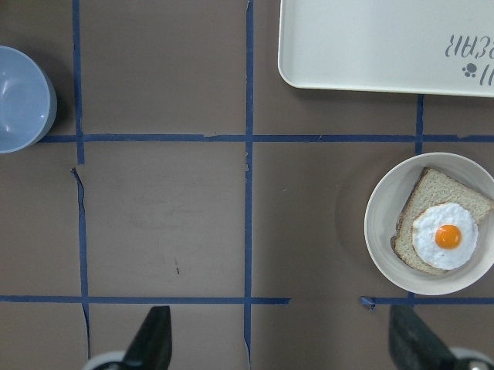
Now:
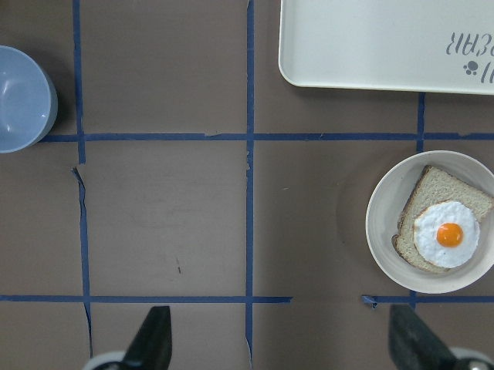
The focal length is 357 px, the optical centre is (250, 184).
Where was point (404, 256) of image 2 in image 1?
[402, 257]
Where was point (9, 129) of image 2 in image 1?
[8, 130]
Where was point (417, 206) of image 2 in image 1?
[415, 207]
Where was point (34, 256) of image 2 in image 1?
[32, 256]
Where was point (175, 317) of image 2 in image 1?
[174, 318]
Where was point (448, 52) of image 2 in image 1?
[446, 54]
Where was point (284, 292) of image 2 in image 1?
[283, 293]
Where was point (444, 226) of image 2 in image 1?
[443, 227]
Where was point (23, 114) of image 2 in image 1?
[22, 114]
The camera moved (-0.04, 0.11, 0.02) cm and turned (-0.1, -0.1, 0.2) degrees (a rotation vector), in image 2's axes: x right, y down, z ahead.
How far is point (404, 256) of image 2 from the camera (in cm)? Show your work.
Match in image 1: (402, 257)
Lens distortion: small
Corrected for the turn = (402, 257) rotated by (0.1, 0.1, -0.2) degrees = (403, 256)
Disparity in x = 403 − 404 = -1 px, too small to triangulate
Depth by eye ≈ 50.3 cm
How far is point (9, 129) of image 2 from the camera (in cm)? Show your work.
Match in image 1: (8, 130)
Lens distortion: small
Corrected for the turn = (8, 130) rotated by (0.1, 0.1, -0.2) degrees = (9, 130)
Disparity in y = 130 − 129 = 1 px, too small to triangulate
Depth by eye ≈ 50.0 cm
